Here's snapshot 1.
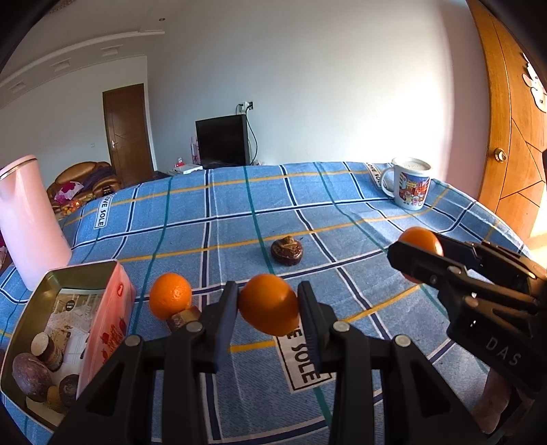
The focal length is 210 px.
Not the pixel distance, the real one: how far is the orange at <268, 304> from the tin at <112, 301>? 15.5 centimeters
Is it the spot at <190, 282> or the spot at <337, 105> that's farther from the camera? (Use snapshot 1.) the spot at <337, 105>
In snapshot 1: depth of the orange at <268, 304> 10.8 centimeters
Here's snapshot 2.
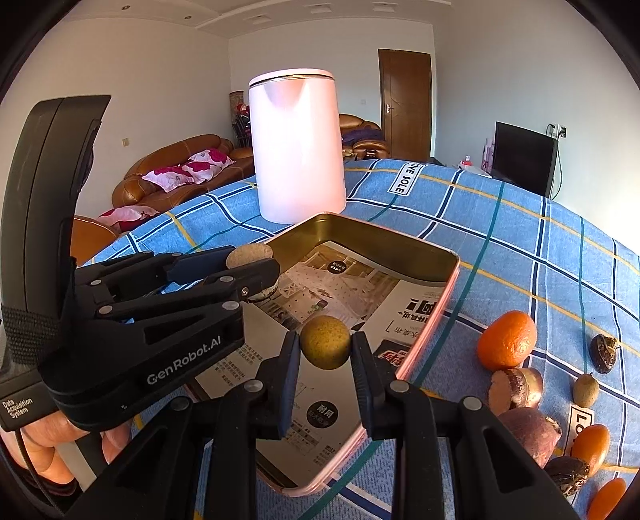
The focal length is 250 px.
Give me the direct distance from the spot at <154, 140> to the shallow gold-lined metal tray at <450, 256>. 336.1 centimeters
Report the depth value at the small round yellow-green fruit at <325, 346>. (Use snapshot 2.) 10.7 centimeters
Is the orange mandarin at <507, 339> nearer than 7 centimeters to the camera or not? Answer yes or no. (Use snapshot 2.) no
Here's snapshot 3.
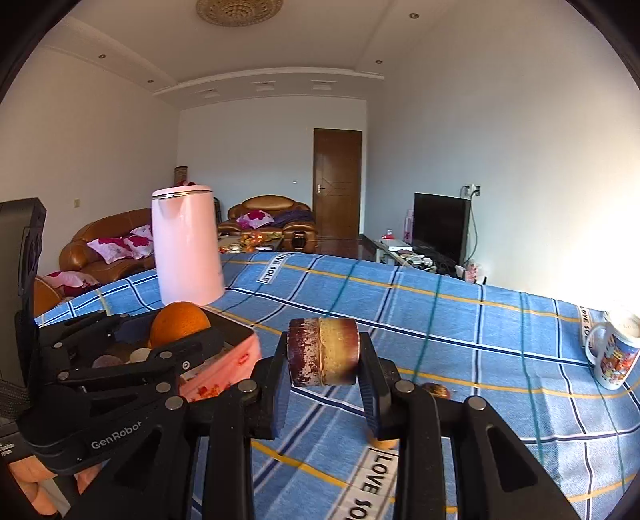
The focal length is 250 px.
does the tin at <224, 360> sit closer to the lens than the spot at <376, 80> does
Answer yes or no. yes
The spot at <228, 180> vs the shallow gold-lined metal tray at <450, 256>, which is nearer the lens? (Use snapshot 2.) the shallow gold-lined metal tray at <450, 256>
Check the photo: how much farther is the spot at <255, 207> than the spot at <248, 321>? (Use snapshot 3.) 333.9 centimeters
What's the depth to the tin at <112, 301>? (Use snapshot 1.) 15.0 centimeters
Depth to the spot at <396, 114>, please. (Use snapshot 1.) 84.2 centimeters
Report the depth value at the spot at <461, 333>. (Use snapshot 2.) 17.2 centimeters
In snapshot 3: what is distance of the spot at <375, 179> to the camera 368.6 centimeters
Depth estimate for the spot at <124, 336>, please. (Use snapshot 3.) 12.7 centimeters
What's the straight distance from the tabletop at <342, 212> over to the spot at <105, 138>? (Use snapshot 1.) 434.7 centimeters
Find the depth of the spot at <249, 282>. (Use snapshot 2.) 12.9 centimeters
